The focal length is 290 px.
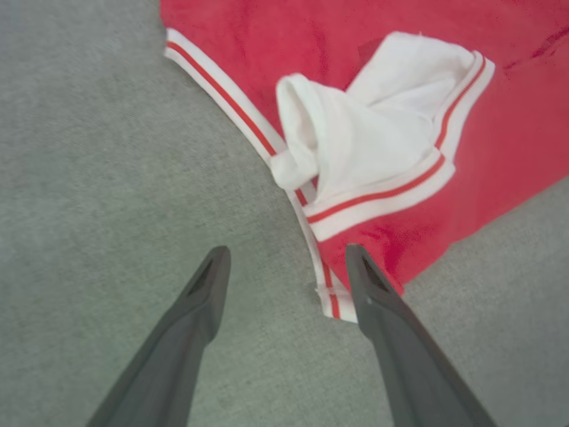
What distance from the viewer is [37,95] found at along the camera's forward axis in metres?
0.150

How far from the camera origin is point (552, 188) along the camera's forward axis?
0.184m

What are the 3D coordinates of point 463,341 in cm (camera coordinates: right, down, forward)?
(11.0, 7.9, 16.8)

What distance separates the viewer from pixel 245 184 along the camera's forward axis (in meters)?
0.155

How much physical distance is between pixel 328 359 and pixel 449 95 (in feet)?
0.528

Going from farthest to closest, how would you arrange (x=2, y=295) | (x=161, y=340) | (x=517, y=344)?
(x=517, y=344) > (x=2, y=295) > (x=161, y=340)

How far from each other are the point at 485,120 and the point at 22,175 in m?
0.255

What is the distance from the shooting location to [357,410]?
15.5cm

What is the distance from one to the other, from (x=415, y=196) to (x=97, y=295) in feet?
0.530

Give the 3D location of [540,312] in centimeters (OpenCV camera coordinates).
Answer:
(17.1, 6.6, 17.9)

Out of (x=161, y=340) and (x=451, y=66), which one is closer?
(x=161, y=340)

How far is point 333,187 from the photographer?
0.447 feet

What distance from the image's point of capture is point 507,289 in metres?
0.174

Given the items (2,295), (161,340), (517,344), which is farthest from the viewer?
(517,344)

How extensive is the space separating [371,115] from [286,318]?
110 mm

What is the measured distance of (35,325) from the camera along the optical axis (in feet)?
0.448

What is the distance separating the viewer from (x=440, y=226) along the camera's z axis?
5.64 inches

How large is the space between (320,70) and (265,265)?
111 mm

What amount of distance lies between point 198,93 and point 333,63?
0.248 ft

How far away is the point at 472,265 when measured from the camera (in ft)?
0.559

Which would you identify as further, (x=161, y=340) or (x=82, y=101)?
(x=82, y=101)

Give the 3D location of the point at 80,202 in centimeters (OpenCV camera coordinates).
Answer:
(-10.1, -0.5, 14.5)

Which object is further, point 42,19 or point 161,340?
point 42,19
